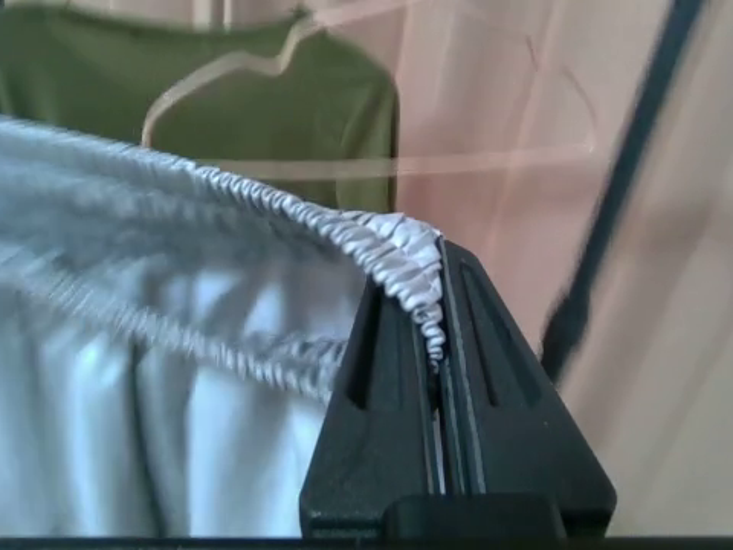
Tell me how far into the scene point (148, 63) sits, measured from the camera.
Around 48.7 cm.
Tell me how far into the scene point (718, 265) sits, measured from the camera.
Around 61.4 cm.
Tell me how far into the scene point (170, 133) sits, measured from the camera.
Around 51.7 cm.
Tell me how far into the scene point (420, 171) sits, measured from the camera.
Around 69.9 cm.
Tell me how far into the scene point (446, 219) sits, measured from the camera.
Around 71.4 cm.
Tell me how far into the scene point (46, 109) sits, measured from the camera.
Around 45.8 cm.
